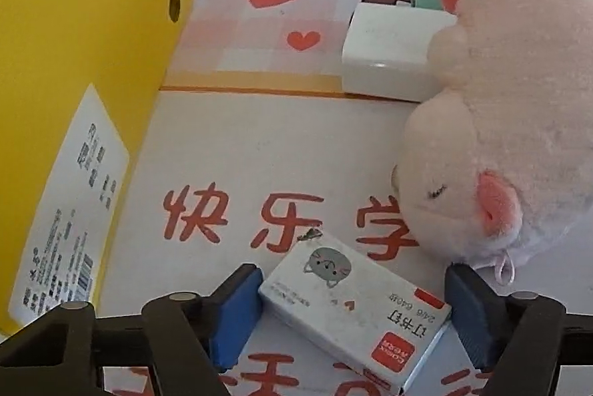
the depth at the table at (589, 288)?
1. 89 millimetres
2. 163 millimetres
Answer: 2
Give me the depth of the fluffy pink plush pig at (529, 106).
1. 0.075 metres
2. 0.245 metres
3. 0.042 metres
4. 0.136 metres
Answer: 4
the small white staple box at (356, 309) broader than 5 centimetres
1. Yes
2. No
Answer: 2
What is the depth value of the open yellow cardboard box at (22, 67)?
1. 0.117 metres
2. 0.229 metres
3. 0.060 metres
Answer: 1
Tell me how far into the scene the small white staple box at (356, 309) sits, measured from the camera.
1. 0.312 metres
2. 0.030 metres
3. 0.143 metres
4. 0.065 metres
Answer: 3
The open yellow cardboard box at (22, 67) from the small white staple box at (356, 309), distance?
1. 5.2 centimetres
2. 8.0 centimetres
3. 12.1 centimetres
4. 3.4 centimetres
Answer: 3
